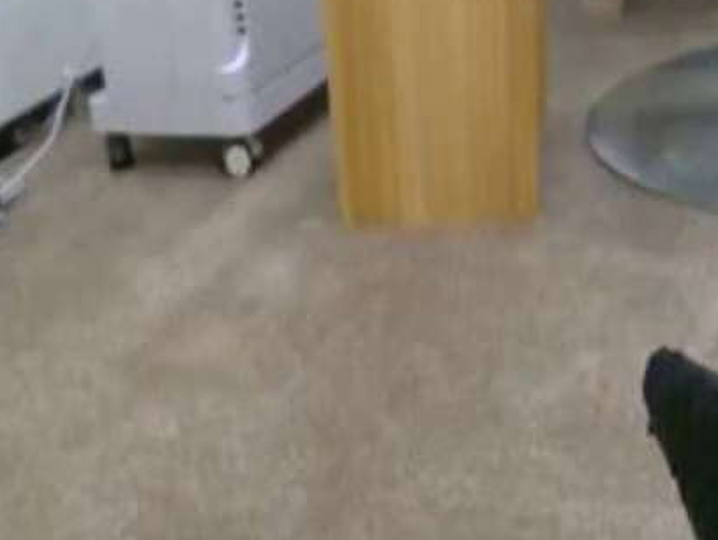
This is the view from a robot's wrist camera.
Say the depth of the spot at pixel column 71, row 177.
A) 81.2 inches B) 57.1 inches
B) 57.1 inches
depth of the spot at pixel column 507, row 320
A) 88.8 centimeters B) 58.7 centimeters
A) 88.8 centimeters
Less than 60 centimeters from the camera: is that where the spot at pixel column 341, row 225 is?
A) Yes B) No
B) No
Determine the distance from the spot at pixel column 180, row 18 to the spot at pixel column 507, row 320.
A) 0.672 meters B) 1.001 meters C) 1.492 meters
A) 0.672 meters
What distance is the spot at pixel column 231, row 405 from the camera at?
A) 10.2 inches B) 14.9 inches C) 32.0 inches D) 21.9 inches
C) 32.0 inches
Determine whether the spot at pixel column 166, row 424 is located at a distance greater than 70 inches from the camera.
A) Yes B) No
B) No
